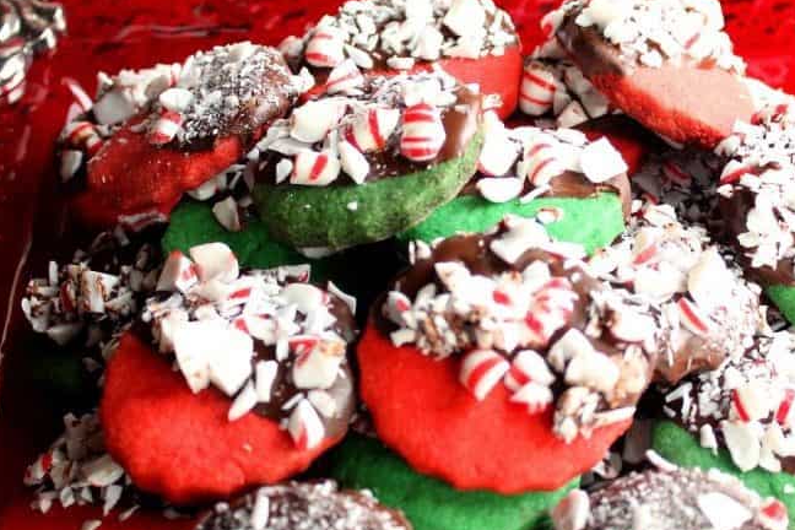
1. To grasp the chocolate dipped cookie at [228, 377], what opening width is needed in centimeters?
5.6 cm
